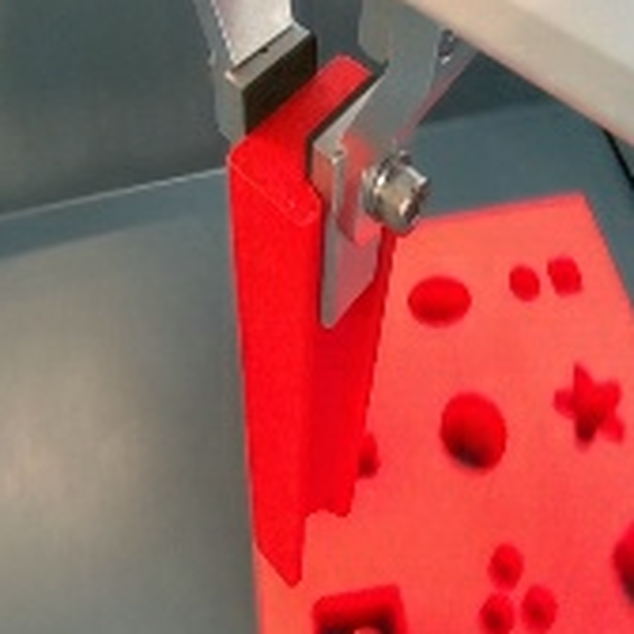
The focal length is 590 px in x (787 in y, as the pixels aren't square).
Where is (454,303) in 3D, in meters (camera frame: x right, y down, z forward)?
(0.085, -0.006, 0.376)

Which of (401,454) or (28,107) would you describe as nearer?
(401,454)

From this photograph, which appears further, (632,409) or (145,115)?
(145,115)

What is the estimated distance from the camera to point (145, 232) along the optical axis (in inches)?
18.12

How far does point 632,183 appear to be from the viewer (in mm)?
472

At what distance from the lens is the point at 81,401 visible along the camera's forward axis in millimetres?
390

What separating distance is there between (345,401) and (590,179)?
363 millimetres

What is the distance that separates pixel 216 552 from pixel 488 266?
21.1 centimetres

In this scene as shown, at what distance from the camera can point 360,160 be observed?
0.126m

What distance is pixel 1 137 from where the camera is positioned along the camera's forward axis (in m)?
0.443

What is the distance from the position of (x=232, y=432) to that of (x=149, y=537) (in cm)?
7.2

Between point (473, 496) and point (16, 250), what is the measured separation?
0.368 m

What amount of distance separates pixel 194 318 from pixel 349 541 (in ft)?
0.607

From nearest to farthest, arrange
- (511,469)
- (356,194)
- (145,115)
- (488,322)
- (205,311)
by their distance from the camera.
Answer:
(356,194), (511,469), (488,322), (205,311), (145,115)

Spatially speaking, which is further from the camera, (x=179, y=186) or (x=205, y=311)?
(x=179, y=186)

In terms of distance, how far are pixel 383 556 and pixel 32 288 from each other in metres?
0.308

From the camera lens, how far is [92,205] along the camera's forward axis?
47.4 centimetres

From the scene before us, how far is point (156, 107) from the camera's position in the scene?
0.456m

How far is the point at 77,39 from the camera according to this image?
16.64 inches

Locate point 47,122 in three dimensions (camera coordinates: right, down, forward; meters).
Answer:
(-0.207, -0.112, 0.444)

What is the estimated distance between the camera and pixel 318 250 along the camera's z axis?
5.35 inches

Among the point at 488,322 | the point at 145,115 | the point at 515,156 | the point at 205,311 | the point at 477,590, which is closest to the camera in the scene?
the point at 477,590

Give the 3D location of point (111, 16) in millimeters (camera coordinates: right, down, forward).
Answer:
(-147, -160, 420)
